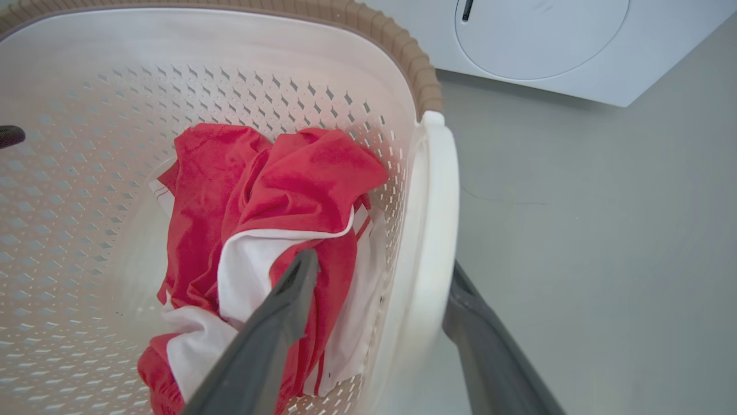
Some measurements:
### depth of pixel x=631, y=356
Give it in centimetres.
20.8 cm

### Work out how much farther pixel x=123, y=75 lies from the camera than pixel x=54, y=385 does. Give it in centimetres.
3.7 cm

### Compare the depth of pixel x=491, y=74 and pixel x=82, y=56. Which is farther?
pixel x=491, y=74

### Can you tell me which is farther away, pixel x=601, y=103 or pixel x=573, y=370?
pixel x=601, y=103

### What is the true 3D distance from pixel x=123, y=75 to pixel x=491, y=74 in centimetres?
29.3 cm

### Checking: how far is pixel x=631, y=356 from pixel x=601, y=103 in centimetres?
23.3 cm

